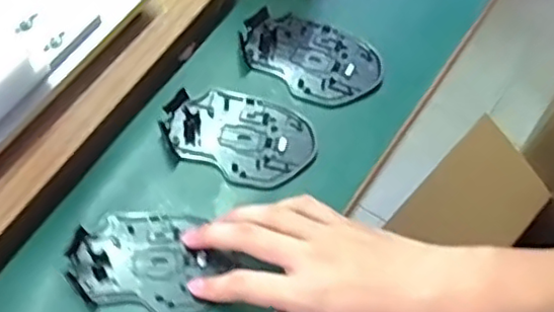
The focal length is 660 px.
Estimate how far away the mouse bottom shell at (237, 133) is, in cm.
50.7
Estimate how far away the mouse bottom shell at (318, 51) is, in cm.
54.2
